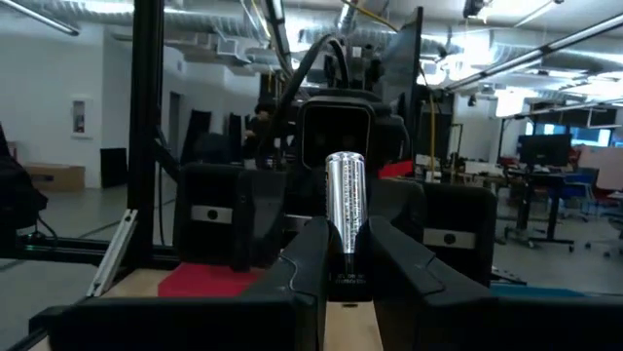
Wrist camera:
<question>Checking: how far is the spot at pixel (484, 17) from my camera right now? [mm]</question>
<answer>About 3957 millimeters</answer>
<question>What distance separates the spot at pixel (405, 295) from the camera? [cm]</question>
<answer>About 6.9 centimeters</answer>
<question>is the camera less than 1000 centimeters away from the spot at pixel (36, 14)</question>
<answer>Yes</answer>
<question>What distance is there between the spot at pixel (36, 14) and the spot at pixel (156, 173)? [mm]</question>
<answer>About 5708 millimeters</answer>
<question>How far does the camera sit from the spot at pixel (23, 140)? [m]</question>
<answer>About 4.664 meters</answer>
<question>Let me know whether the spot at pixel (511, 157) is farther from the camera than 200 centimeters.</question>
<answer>Yes</answer>
